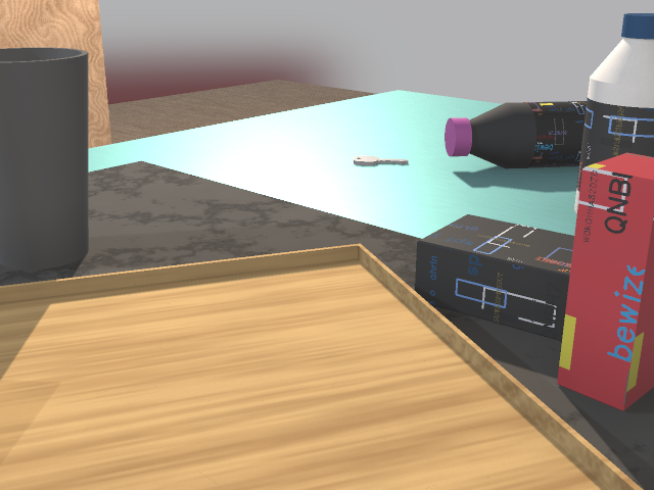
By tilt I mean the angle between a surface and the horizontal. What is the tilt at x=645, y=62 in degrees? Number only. 55
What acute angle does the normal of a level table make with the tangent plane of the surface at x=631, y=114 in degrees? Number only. 0
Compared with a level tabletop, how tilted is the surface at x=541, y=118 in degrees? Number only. 49
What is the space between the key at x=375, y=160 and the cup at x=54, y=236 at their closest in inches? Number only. 9.8
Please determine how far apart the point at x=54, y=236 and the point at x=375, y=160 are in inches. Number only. 11.5
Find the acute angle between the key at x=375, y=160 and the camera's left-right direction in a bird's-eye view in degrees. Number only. 6
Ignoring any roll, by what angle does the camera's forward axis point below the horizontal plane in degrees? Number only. 20
